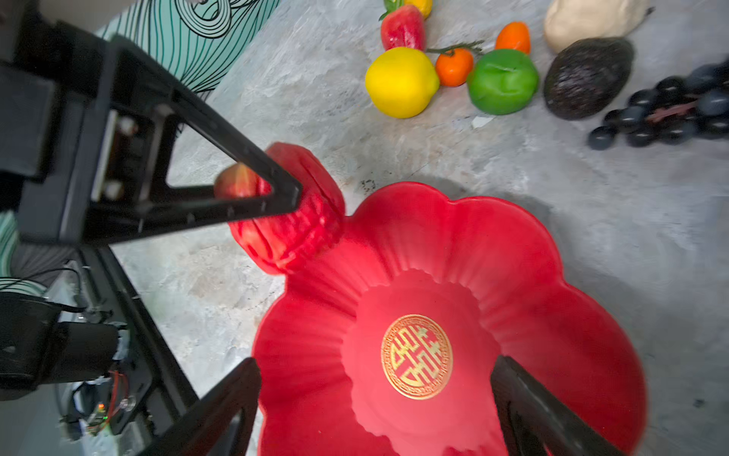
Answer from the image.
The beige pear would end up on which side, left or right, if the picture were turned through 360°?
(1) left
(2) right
2

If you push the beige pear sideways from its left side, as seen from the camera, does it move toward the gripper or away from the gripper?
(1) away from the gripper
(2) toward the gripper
1

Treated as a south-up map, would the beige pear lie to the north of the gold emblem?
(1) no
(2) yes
1

